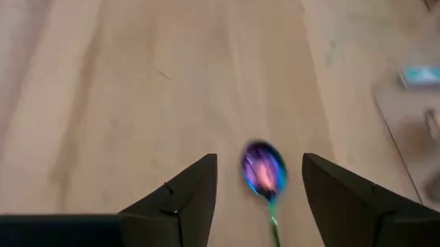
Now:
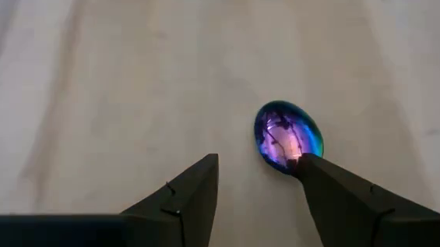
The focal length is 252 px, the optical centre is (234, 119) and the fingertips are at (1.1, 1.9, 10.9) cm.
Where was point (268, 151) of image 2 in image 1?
[248, 180]
